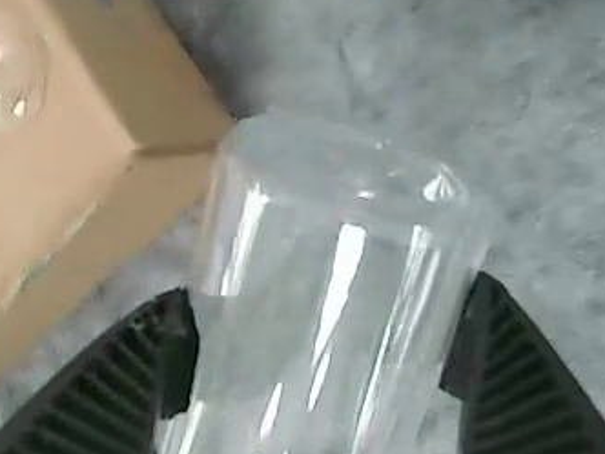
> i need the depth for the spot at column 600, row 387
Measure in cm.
19.5cm
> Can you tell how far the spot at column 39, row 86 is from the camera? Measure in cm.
26.8cm
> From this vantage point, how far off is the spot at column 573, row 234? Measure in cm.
19.5cm
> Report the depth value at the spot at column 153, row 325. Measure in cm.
12.3cm
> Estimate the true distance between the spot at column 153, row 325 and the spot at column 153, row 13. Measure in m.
0.135m
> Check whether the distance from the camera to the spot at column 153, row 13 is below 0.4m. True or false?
true
